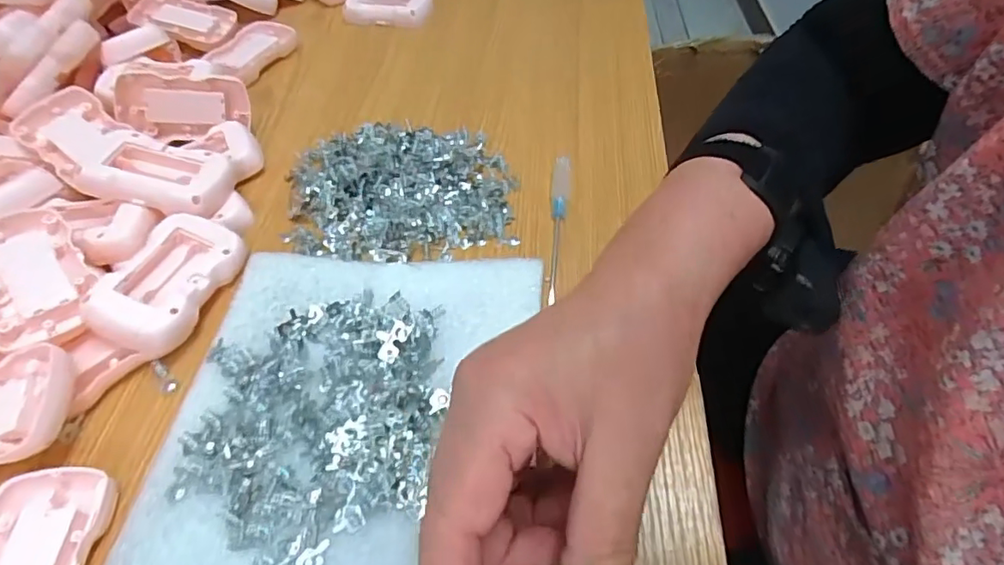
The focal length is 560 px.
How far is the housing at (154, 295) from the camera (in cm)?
33.3
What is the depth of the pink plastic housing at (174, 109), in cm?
42.6
